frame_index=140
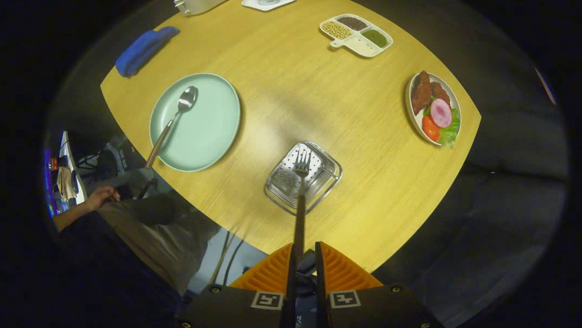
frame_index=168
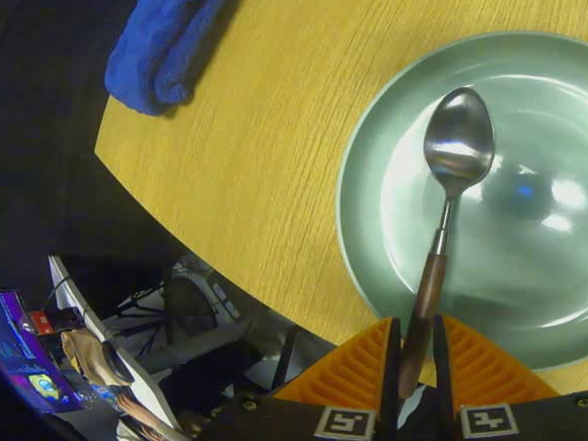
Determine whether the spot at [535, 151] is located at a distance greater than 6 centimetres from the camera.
Yes.
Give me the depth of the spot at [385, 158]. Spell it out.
Nineteen centimetres.
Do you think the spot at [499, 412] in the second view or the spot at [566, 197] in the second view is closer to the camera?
The spot at [499, 412] in the second view.
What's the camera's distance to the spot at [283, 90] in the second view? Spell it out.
Twenty-four centimetres.
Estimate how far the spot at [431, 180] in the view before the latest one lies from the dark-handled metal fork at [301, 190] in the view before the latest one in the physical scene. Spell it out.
Thirty-two centimetres.
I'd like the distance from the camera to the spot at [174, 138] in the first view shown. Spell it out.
Thirty-one centimetres.
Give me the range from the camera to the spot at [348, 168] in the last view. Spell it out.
Eighteen centimetres.
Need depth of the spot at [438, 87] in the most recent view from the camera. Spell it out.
Sixteen centimetres.
